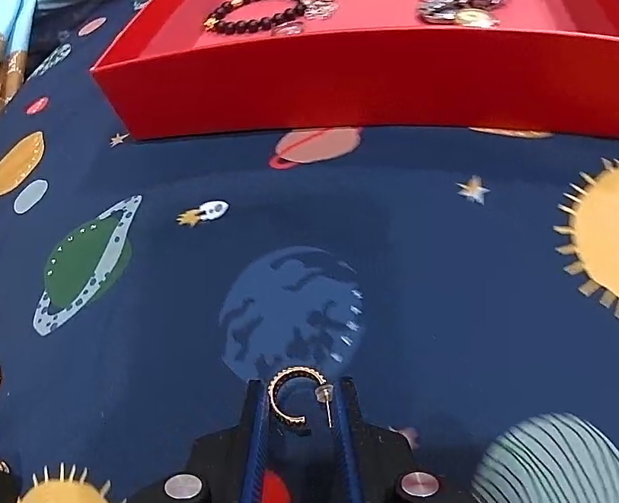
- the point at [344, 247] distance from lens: 167 mm.
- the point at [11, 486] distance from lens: 133 mm.
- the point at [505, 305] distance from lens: 142 mm.
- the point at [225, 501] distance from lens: 75 mm.
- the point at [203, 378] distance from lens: 151 mm.
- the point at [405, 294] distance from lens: 152 mm.
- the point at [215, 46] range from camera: 173 mm.
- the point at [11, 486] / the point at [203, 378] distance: 89 mm.
